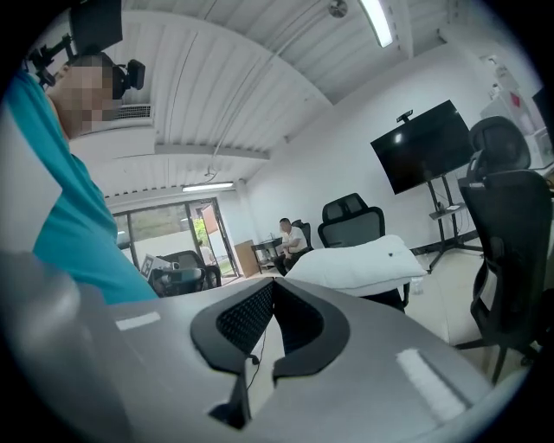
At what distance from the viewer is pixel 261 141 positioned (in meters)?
2.493

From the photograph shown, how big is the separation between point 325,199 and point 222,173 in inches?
102.95

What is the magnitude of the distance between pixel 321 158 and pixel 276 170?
1.127 m

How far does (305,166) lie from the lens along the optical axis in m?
2.378

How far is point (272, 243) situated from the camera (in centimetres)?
286.3

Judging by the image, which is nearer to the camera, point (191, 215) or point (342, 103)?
point (342, 103)

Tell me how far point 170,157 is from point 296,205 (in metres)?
2.511

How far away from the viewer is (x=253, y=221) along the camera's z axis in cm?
385.0

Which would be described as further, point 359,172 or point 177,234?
point 177,234

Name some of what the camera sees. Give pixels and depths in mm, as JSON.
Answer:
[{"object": "white cushion", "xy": [359, 260], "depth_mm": 516}]

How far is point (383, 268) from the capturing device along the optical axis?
1.354ft

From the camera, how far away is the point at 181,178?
2.628 metres

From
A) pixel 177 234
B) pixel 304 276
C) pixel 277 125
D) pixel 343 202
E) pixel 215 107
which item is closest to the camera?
pixel 304 276

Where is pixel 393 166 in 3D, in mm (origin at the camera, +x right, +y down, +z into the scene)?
(1340, -586, 1141)

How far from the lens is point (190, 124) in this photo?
1.456 m

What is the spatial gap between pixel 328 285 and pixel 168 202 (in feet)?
13.313

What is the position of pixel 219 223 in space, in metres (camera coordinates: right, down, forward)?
(-1.766, 0.187, 3.854)

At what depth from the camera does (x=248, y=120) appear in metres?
1.840
